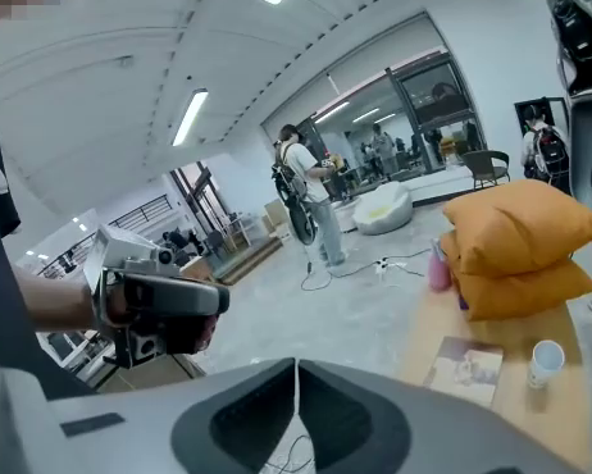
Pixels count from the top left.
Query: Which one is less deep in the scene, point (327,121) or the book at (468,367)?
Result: the book at (468,367)
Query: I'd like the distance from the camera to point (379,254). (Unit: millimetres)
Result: about 1998mm
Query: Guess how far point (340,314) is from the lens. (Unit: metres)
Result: about 1.423m
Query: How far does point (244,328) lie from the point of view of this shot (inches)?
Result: about 75.3in
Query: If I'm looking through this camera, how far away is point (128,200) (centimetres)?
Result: about 482.3cm
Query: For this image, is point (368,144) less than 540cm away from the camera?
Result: yes
